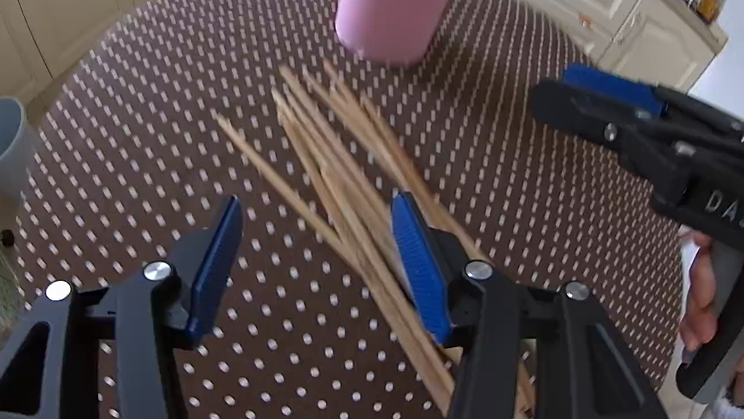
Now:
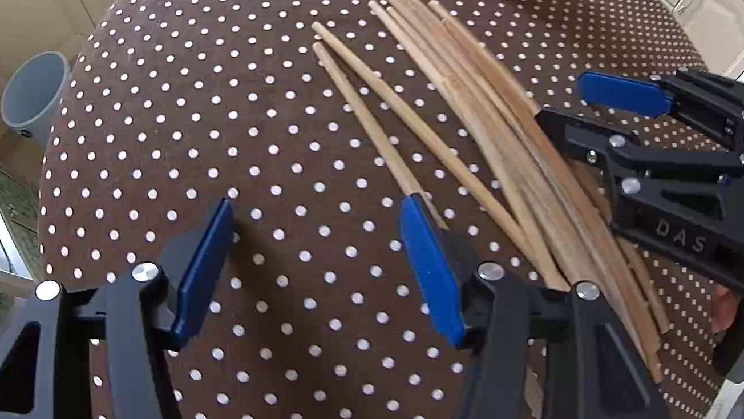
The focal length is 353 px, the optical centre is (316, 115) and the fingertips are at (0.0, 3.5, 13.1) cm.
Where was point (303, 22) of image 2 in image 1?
[217, 112]
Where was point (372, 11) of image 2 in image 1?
[273, 100]
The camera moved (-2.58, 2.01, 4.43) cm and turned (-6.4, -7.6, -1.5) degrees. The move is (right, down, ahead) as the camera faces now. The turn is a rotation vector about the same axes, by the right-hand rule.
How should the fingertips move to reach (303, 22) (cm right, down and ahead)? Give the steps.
Same point in image 1: (217, 112)
Lens distortion: small
With the camera's turn undone = (217, 112) rotated by (6.4, 7.6, 1.5) degrees = (266, 71)
Shift in y = 71 − 22 = 49 px
Pixels from centre = 71 − 115 = -44 px
Depth = (focal length × move down − pixels from centre × move ahead) / shift = (353 × 2.01 − (-44) × 4.43) / 49 = (709.53 − (-194.92)) / 49 = 904.45 / 49 = 18.5 cm
Right of the camera = (x − centre x) × depth / focal length = (303 − 316) × 18.5 / 353 = -0.7 cm
Down from the camera = (y − centre y) × depth / focal length = (22 − 115) × 18.5 / 353 = -4.9 cm
Offset = (right, down, depth) − fingertips = (-0.7, -4.9, 18.5) − (0.0, 3.5, 13.1) = (-0.7, -8.4, 5.4) cm
Between the fingers? no
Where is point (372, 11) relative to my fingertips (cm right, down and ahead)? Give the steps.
Same point in image 1: (273, 100)
Lens distortion: small
With the camera's turn undone = (273, 100) rotated by (6.4, 7.6, 1.5) degrees = (321, 60)
Shift in x = 321 − 372 = -51 px
Pixels from centre = 321 − 316 = 5 px
Depth = (focal length × move right − pixels from centre × move ahead) / shift = (353 × (-2.58) − 5 × 4.43) / (-51) = (-910.74 − 22.15) / (-51) = -932.89 / (-51) = 18.3 cm
Right of the camera ≈ 3.0 cm
Down from the camera ≈ -5.6 cm
Offset = (right, down, depth) − fingertips = (3.0, -5.6, 18.3) − (0.0, 3.5, 13.1) = (3.0, -9.1, 5.2) cm
Between the fingers? no
